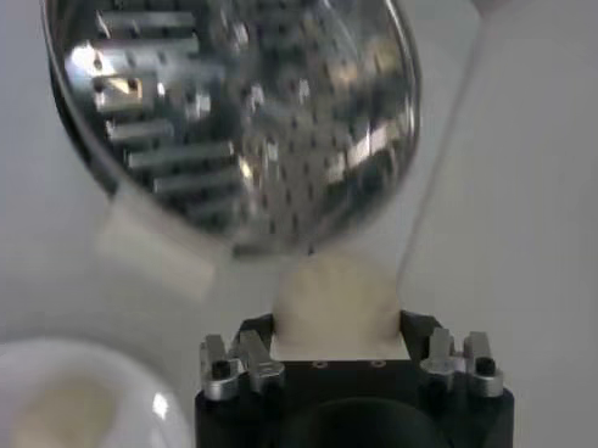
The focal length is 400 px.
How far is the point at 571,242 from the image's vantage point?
41.8cm

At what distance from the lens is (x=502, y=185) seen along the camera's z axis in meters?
0.541

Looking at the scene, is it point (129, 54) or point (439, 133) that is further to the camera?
point (439, 133)

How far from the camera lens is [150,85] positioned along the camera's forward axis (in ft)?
1.093

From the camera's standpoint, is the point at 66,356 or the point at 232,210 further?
the point at 66,356

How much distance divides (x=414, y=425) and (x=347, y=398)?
2.4cm

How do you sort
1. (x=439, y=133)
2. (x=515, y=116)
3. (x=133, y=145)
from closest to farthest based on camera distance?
(x=133, y=145), (x=515, y=116), (x=439, y=133)

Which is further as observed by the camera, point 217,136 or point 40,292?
point 40,292

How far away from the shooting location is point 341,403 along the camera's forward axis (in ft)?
0.439

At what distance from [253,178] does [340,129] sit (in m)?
0.100

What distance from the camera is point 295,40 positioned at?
1.295ft

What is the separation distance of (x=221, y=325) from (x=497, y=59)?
636mm

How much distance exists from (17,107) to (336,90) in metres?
0.323

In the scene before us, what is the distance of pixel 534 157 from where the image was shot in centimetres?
51.6

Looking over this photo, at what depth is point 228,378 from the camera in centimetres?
14.6

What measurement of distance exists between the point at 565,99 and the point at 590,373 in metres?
0.362

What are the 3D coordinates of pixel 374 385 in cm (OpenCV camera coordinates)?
(2.8, 6.0, 14.5)

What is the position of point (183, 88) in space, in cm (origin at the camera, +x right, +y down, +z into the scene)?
(-9.7, -11.4, 34.6)

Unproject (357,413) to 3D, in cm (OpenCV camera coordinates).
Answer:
(1.9, 6.2, 12.9)

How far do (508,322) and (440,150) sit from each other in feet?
1.116

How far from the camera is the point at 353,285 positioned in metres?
0.236

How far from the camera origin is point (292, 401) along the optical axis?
0.141 metres

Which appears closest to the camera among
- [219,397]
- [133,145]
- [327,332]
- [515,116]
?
[219,397]
